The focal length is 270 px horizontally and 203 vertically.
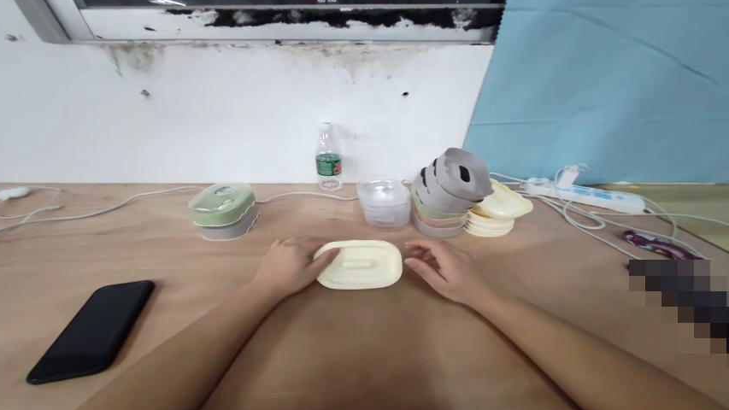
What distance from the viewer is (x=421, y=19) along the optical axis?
0.511 m

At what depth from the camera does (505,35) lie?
504mm

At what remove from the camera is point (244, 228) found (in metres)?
0.542

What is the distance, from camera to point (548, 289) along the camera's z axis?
0.441 m

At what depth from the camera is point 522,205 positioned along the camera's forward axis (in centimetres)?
51.5

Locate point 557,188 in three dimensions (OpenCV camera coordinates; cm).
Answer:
(47.9, -5.5, 69.4)

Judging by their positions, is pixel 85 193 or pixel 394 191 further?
pixel 85 193

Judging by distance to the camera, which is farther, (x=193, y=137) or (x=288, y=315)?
(x=193, y=137)

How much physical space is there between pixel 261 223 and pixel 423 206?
343 millimetres

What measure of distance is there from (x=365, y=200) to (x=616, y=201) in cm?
59.6

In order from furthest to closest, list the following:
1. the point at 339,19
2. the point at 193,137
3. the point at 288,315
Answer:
the point at 193,137 → the point at 339,19 → the point at 288,315

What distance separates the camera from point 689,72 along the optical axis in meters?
0.561

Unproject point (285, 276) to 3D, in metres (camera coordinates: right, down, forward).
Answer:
(-0.109, 0.130, 0.374)

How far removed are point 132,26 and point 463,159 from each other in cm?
73.2

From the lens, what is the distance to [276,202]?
0.648 m

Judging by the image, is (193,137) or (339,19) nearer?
(339,19)

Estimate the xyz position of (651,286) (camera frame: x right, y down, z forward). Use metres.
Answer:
(0.450, 0.169, 0.454)

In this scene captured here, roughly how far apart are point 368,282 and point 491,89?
577 millimetres

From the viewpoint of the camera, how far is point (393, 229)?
1.870 feet

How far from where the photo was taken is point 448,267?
0.361 m

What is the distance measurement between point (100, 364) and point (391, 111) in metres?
0.706

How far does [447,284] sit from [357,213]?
0.308m

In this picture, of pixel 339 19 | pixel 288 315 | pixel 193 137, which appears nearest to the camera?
pixel 288 315
